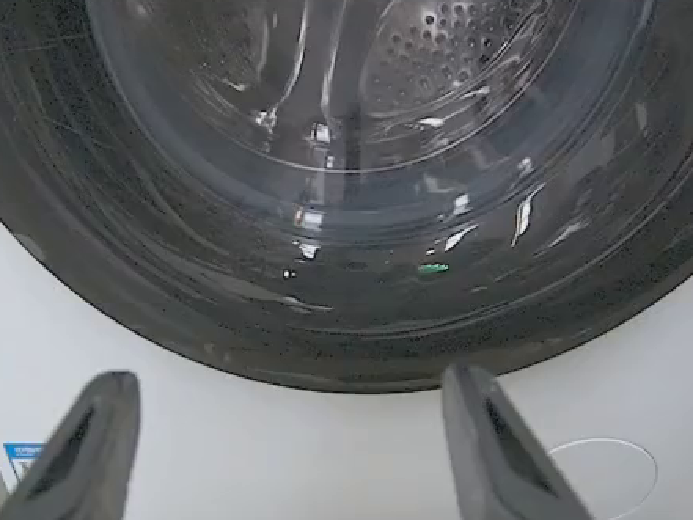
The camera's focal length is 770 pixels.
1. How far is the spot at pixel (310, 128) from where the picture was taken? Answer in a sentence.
The spot at pixel (310, 128) has a depth from the camera of 0.522 m.
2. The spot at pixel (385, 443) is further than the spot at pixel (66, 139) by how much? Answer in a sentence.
The spot at pixel (385, 443) is farther from the camera than the spot at pixel (66, 139) by 0.142 m.
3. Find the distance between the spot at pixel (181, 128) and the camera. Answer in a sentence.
Looking through the camera, the spot at pixel (181, 128) is about 0.498 m away.
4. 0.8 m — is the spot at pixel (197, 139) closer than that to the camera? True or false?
True.
